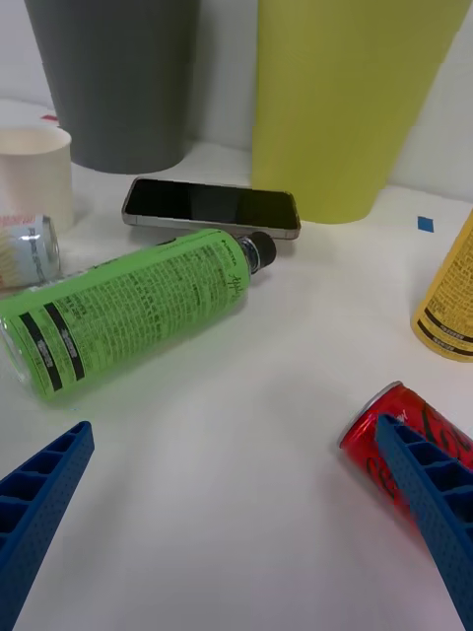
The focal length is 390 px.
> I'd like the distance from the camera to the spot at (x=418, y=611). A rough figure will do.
Around 0.18 meters.
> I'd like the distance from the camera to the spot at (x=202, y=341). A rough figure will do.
Around 0.29 meters.
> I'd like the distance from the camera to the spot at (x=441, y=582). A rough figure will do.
Around 0.19 meters.
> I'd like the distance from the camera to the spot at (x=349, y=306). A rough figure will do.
Around 0.34 meters.
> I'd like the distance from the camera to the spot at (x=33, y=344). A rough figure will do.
Around 0.20 meters.
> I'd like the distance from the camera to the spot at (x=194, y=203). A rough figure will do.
Around 0.36 meters.
